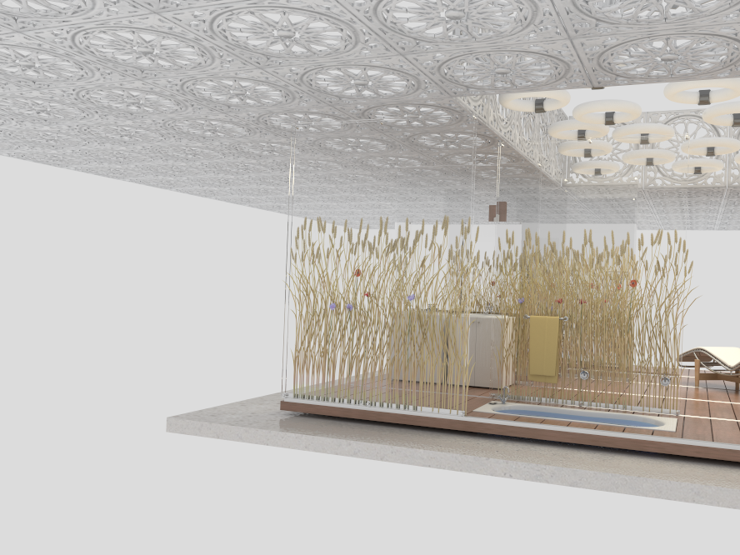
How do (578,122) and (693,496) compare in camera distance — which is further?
(578,122)

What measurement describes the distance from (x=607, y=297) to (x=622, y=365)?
2.18 ft

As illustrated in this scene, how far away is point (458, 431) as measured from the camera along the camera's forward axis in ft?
21.4

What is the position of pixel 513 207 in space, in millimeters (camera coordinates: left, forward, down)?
(-1451, 7436, -710)

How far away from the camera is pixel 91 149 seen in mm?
10009

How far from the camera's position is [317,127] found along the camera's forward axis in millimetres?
6951

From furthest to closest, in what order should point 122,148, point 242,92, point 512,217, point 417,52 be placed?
point 122,148 > point 512,217 > point 242,92 > point 417,52

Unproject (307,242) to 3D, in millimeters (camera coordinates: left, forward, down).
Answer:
(591, 6963, -324)

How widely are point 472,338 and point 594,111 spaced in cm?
277

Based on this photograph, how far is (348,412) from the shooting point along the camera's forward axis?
22.2 feet

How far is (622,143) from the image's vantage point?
7024 millimetres

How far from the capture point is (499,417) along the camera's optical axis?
249 inches

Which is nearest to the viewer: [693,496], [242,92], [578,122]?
[693,496]

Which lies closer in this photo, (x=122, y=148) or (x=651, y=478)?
(x=651, y=478)

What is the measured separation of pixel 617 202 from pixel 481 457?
2.97 m

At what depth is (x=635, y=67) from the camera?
18.0 feet

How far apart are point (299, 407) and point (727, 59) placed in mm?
4587

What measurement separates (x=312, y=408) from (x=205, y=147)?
4215 millimetres

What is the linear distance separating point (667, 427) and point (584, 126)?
384cm

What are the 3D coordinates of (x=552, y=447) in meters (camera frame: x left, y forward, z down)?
(-1.49, 5.98, 1.38)

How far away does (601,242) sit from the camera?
708cm

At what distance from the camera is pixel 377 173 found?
6688 mm
